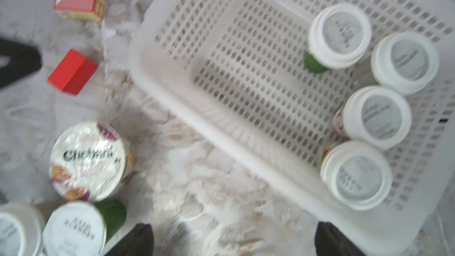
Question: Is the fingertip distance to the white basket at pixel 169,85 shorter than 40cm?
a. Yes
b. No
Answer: a

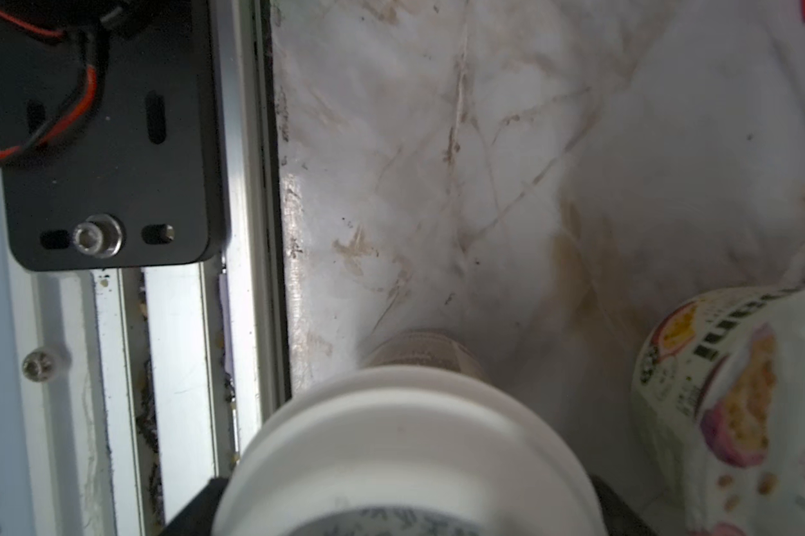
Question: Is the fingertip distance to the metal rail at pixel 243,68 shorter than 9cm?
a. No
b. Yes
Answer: a

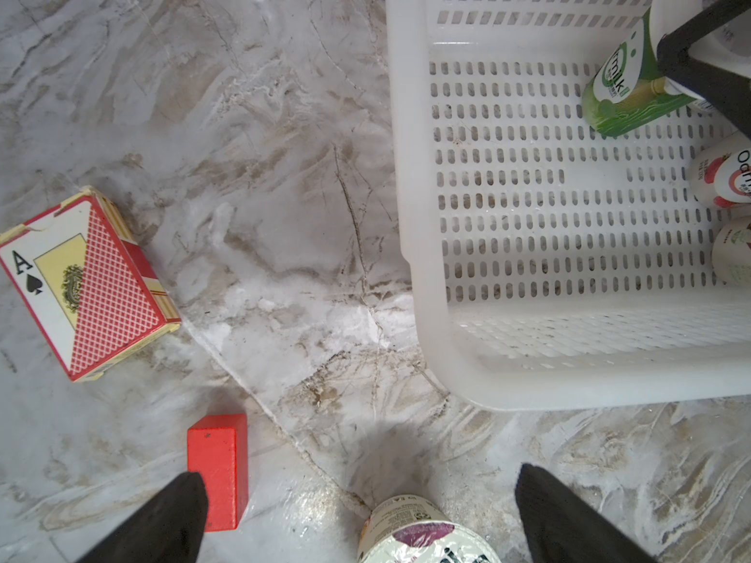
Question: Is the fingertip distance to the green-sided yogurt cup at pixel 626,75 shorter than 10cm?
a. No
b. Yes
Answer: a

